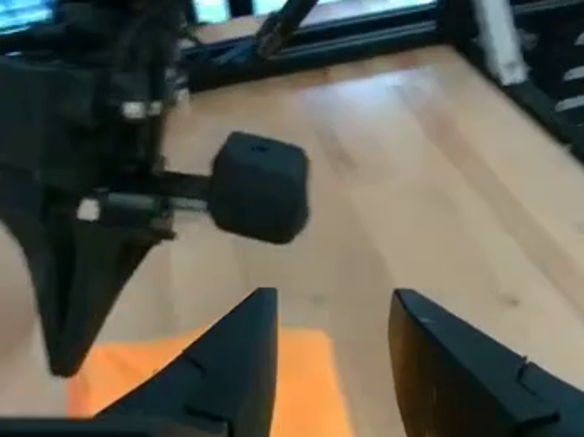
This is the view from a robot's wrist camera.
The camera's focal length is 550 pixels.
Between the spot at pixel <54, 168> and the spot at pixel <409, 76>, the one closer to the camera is the spot at pixel <54, 168>.
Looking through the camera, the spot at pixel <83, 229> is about 23.6 centimeters away.
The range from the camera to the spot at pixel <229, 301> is 35.8 centimeters.
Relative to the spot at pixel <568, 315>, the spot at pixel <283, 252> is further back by 5.9 centimeters.
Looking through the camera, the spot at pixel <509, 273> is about 35.7 centimeters away.
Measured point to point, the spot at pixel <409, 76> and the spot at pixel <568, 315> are 31.3 centimeters apart.
